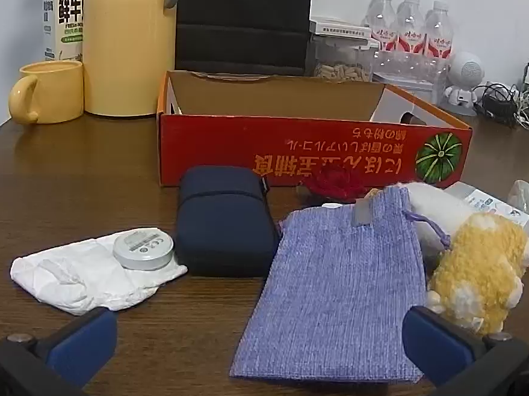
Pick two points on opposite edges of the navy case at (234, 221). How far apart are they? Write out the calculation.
Actual size ≈ 7.0 cm
Edge pixels: (176, 220), (275, 223)
Size in the image = √((275 - 176)² + (223 - 220)²) = 99 px
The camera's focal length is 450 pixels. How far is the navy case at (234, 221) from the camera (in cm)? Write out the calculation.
Distance from the camera = focal length × actual size / size in the image = 450 × 7.0 / 99 = 31.8 cm
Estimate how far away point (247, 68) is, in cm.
74.1
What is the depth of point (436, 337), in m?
0.11
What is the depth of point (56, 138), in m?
0.52
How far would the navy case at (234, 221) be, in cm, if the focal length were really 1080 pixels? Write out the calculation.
Distance from the camera = focal length × actual size / size in the image = 1080 × 7.0 / 99 = 76.4 cm
